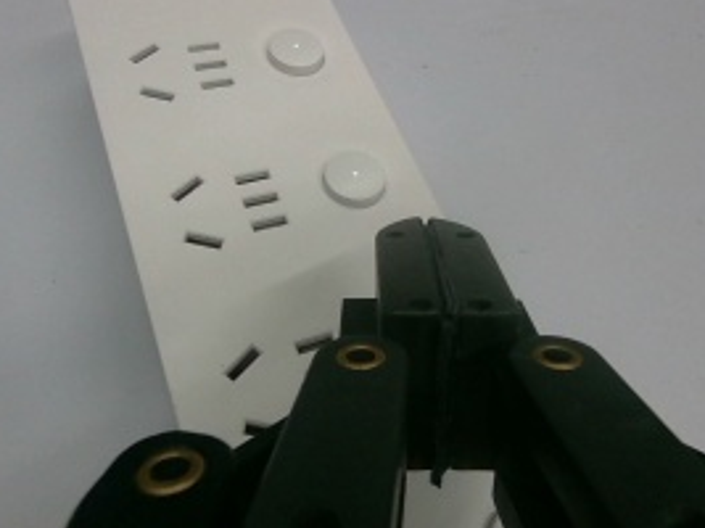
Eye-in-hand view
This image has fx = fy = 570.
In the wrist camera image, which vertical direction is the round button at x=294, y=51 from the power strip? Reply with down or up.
up
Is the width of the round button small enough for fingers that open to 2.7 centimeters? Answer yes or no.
yes
